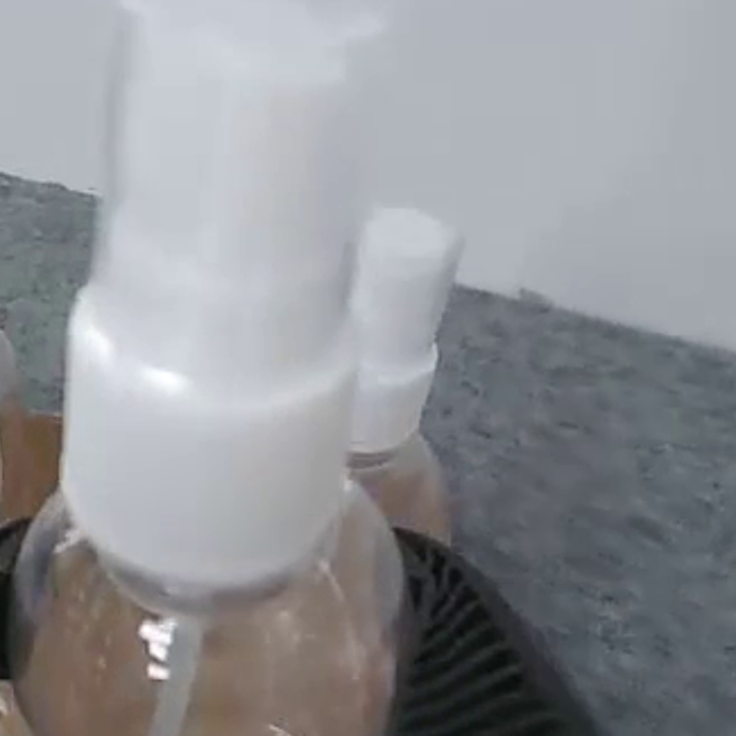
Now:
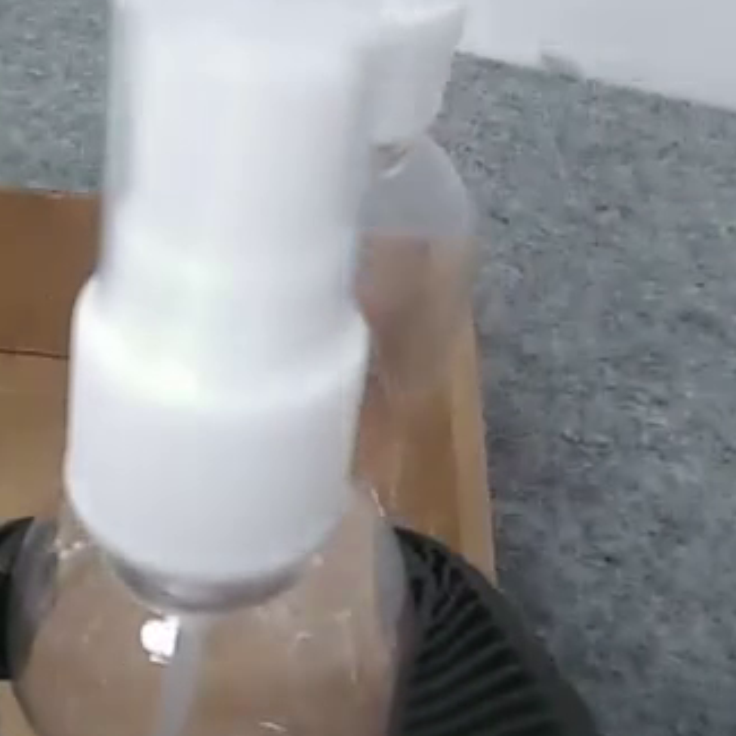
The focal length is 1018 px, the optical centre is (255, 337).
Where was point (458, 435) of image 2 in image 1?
hidden
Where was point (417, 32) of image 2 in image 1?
[406, 380]
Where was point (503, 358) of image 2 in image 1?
[482, 557]
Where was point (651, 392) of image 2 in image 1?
[602, 589]
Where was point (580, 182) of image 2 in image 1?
[549, 400]
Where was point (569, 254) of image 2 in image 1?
[538, 466]
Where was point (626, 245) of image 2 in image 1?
[585, 459]
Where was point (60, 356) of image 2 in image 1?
hidden
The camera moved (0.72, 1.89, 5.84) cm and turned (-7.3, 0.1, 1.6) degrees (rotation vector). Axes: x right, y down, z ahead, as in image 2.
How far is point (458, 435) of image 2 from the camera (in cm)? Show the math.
Same point in image 1: hidden, so can't triangulate
Depth ≈ 16.7 cm
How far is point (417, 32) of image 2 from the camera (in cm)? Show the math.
Same point in image 1: (406, 380)
Lens distortion: small
Without the rotation = (406, 380) rotated by (7.3, -0.1, -1.6) degrees = (404, 246)
Parallax in y = 246 - 32 = 214 px
Pixels from centre = 246 - 337 = -91 px
Depth = (focal length × move down - pixels from centre × move ahead) / parallax = (1018 × 1.89 - (-91) × 5.84) / 214 = (1924.02 - (-531.44)) / 214 = 2455.46 / 214 = 11.5 cm
